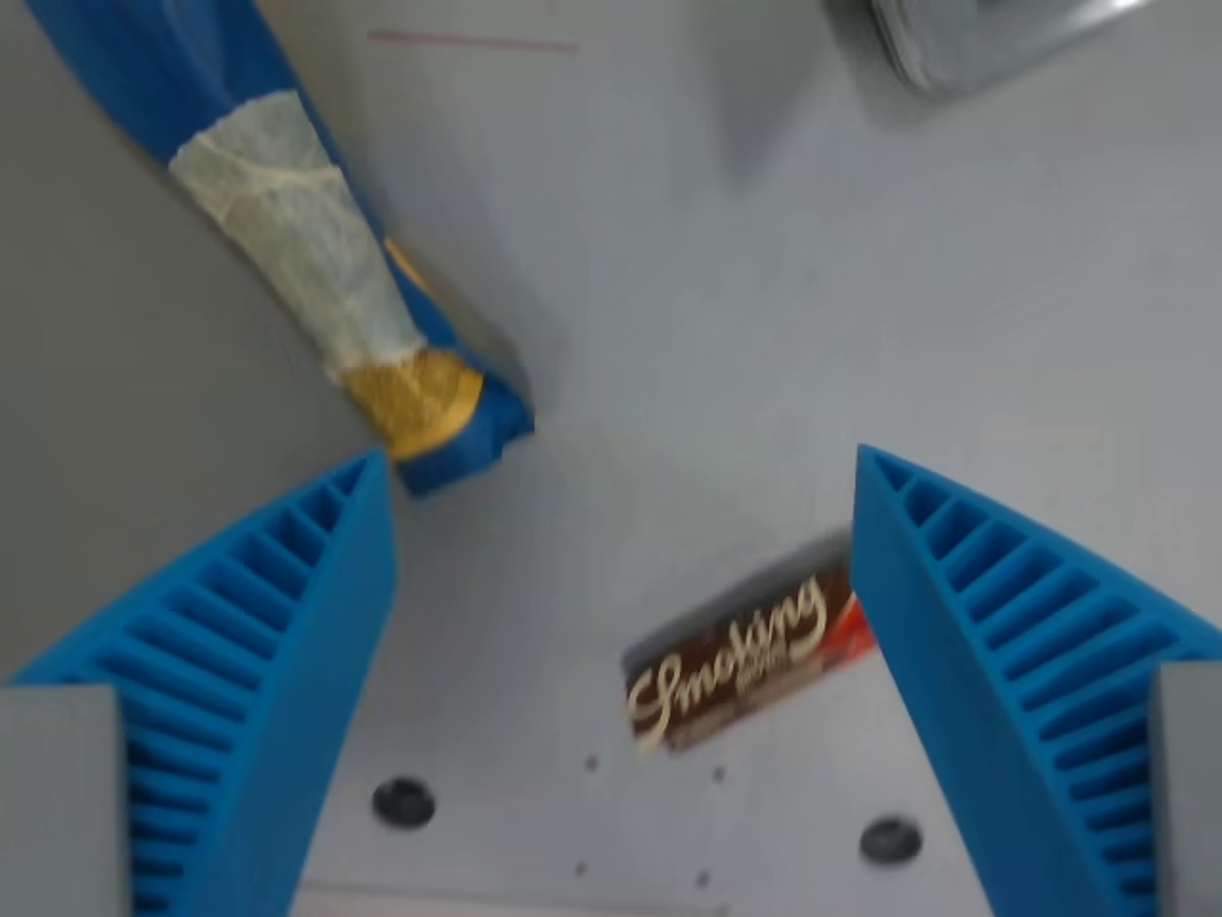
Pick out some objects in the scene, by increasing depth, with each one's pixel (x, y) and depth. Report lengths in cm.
blue plastic wrapper: [207, 88], 22.6 cm
brown rolling paper pack: [755, 656], 29.6 cm

